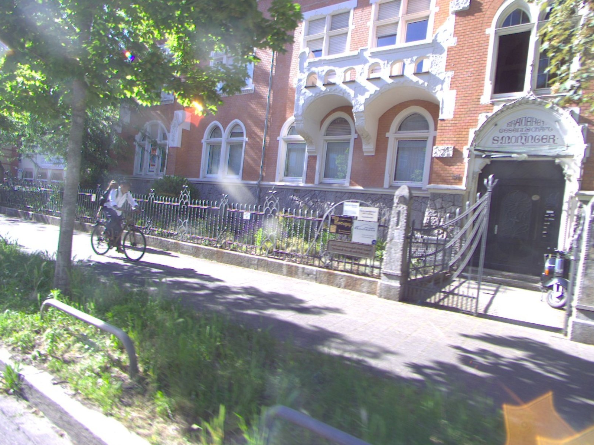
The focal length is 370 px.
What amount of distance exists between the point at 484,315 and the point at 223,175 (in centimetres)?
1399

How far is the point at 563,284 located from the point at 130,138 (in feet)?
62.9

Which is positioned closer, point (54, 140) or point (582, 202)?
point (582, 202)

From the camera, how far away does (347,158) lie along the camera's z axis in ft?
46.9

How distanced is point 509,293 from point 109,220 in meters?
9.10

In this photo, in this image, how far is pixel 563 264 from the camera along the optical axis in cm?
698

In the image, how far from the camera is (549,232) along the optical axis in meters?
9.28

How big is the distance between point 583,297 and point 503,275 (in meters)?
5.07

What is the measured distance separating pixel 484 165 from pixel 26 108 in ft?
33.5

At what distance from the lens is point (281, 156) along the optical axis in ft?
51.4

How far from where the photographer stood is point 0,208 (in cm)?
1694

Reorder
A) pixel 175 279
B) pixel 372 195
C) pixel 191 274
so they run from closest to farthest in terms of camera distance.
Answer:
1. pixel 175 279
2. pixel 191 274
3. pixel 372 195

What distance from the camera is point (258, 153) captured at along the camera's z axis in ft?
53.5

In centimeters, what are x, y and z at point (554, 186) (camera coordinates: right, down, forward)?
(670, -90, 921)

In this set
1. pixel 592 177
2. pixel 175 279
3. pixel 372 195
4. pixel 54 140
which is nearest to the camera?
pixel 175 279

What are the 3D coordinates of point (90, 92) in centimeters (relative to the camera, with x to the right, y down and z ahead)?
(-275, -167, 509)

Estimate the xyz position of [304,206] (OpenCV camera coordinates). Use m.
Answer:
(0.25, -0.50, 12.15)

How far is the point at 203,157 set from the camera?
1842cm

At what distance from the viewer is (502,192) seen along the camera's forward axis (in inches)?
391

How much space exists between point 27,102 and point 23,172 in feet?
151

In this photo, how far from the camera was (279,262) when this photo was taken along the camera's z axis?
7754 mm

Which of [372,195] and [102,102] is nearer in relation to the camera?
[102,102]

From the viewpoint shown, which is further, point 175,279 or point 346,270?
point 346,270
